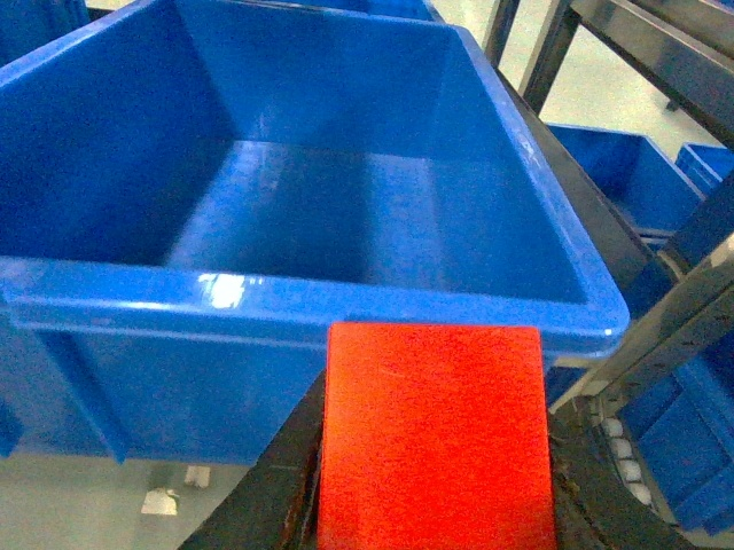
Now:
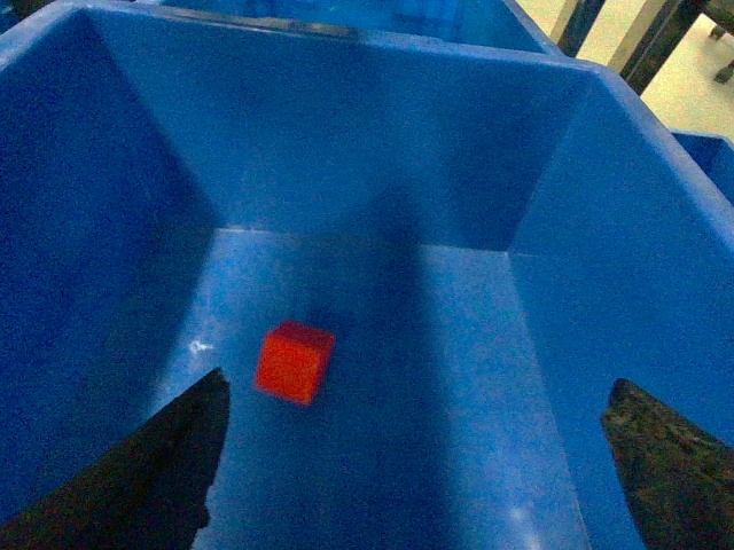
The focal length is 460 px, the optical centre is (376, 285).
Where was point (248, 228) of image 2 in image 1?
[255, 140]
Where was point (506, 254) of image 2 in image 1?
[423, 160]
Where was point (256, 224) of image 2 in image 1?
[260, 136]
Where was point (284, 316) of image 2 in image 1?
[276, 180]
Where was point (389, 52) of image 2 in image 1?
[336, 19]
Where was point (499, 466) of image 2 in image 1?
[397, 244]
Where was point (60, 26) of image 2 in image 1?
[161, 2]
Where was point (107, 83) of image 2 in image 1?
[179, 37]
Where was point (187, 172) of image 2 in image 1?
[219, 99]
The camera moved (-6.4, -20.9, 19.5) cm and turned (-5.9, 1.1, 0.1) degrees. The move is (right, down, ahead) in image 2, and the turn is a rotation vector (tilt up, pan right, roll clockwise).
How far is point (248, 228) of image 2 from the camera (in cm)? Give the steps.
Same point in image 1: (255, 140)
Lens distortion: small
Without the rotation = (255, 140) rotated by (5.9, -1.1, -0.1) degrees = (240, 85)
Shift in y = 85 - 228 = -143 px
Pixels from centre = 85 - 285 = -200 px
Depth = (focal length × move down - pixels from centre × move ahead) / shift = (460 × (-20.9) - (-200) × 19.5) / (-143) = (-9614 - (-3900)) / (-143) = -5714 / (-143) = 40.0 cm
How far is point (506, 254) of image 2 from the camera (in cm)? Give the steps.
Same point in image 1: (423, 160)
Lens distortion: small
Without the rotation = (423, 160) rotated by (5.9, -1.1, -0.1) degrees = (415, 108)
Shift in y = 108 - 254 = -146 px
Pixels from centre = 108 - 285 = -177 px
Depth = (focal length × move down - pixels from centre × move ahead) / shift = (460 × (-20.9) - (-177) × 19.5) / (-146) = (-9614 - (-3451.5)) / (-146) = -6162.5 / (-146) = 42.2 cm
